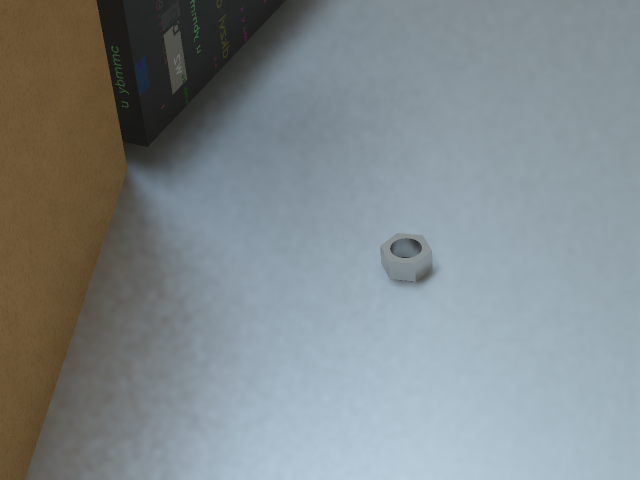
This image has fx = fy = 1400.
Report the point-to-point distance between the surface at <133, 434> and the surface at <496, 282>. Answer in a sentence. The segment joining the surface at <133, 434> and the surface at <496, 282> has a length of 0.110 meters.
Depth to the nut at pixel <406, 249>, please. Answer in a sentence. The estimated depth of the nut at pixel <406, 249> from the camera is 0.400 meters.
Which one is closer up, the surface at <133, 434> or the surface at <171, 62>? Answer in a sentence. Looking at the surface at <133, 434> and the surface at <171, 62>, what sits nearer the lens is the surface at <133, 434>.
Find the depth of the surface at <41, 270>. Answer in a sentence. The camera's distance to the surface at <41, 270> comes out to 0.357 meters.
